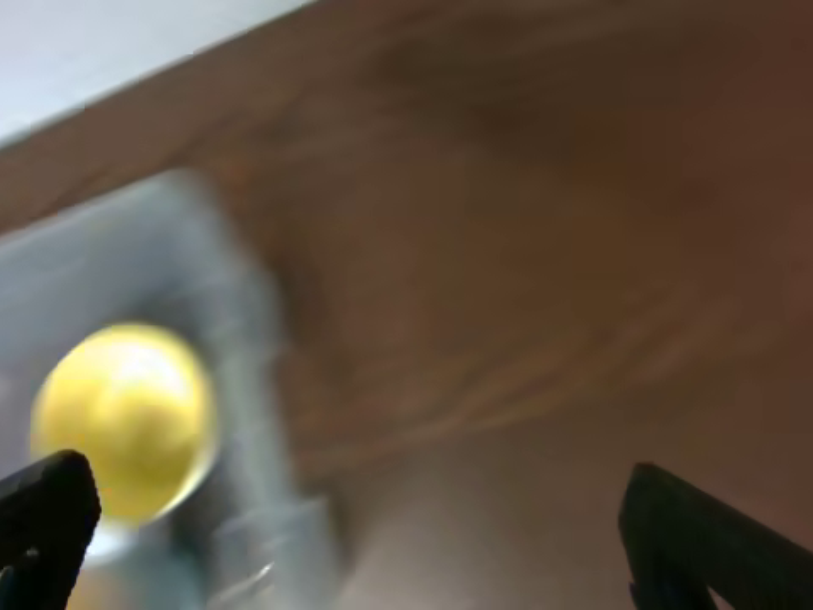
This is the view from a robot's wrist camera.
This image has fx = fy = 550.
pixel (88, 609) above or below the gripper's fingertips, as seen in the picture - Below.
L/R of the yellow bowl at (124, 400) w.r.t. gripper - Left.
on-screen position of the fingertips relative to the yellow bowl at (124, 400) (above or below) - Below.
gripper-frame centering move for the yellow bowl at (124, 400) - 15.9 centimeters left, 14.9 centimeters down.
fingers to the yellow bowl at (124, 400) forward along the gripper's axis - 24.5 centimeters.
